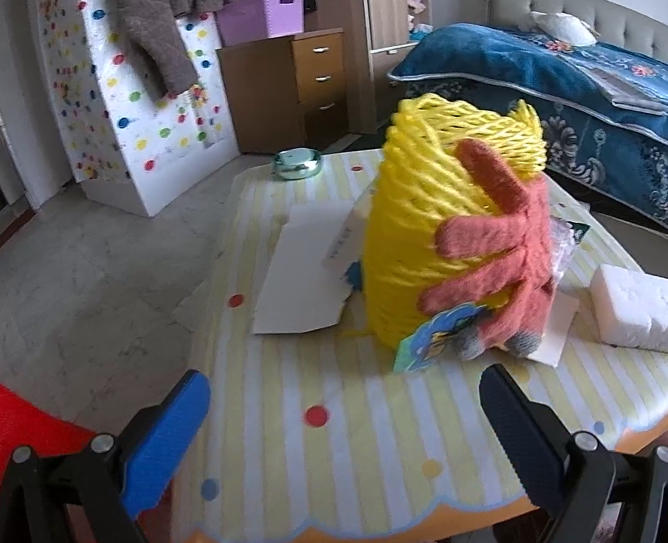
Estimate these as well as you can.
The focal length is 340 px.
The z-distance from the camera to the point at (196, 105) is 130.3 centimeters.
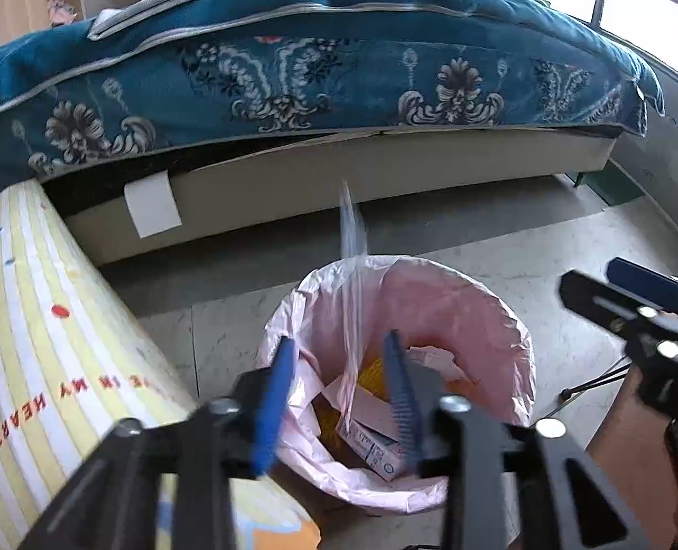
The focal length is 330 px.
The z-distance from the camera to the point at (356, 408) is 37.4 centimeters.
